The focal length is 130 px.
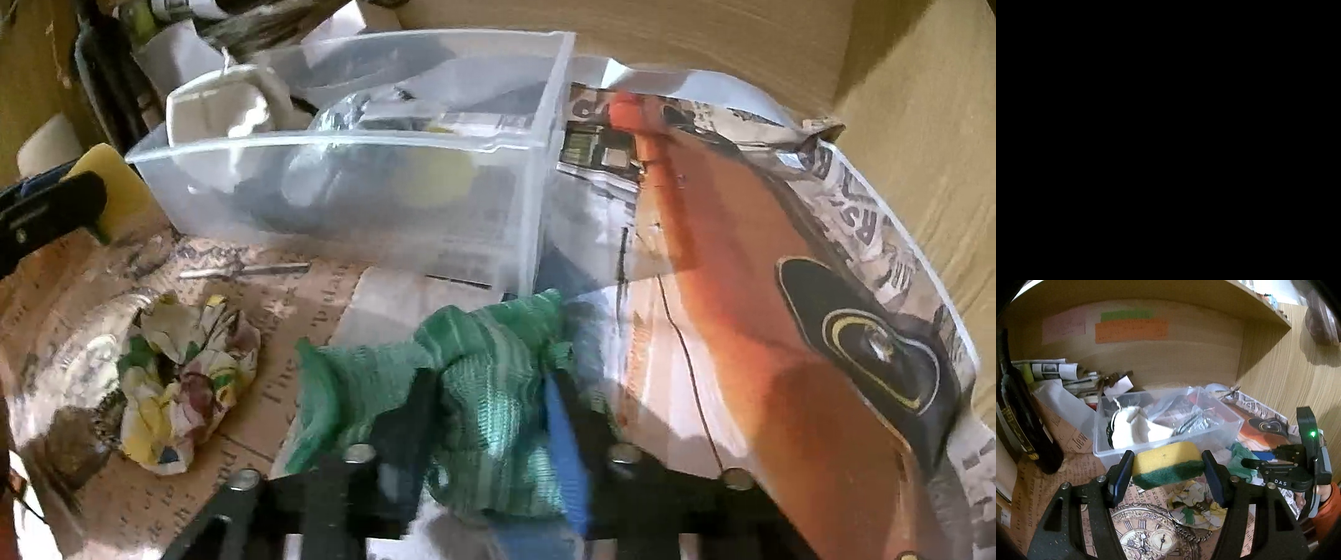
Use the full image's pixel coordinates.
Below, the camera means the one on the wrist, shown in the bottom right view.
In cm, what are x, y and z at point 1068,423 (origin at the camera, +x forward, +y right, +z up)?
(18.4, -17.4, -0.8)

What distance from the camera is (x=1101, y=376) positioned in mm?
282

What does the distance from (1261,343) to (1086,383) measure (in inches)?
21.50

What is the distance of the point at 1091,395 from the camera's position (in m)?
0.26

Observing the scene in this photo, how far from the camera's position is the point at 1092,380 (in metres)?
0.24

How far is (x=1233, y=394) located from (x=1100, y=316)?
56.4 cm

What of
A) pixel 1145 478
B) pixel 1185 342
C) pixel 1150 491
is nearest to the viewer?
pixel 1145 478

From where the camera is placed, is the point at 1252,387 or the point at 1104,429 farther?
the point at 1252,387

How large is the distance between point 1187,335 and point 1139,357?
16.7cm

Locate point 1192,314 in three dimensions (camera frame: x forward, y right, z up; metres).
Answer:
(0.308, 0.075, 0.324)

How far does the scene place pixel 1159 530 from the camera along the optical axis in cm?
12.6

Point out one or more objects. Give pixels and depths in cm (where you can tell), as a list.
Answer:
- clear plastic bin [1222, 411]
- chain [1189, 535]
- white pouch [1134, 429]: 17.6 cm
- crumpled floral cloth [1197, 504]: 14.2 cm
- dark bottle [1020, 418]

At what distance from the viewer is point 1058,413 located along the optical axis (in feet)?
0.63

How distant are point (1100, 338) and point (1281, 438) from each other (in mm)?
584

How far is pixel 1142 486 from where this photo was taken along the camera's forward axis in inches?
4.16

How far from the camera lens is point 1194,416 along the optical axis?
0.24m

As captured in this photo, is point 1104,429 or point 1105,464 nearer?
point 1105,464

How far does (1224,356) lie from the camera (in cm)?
42.8
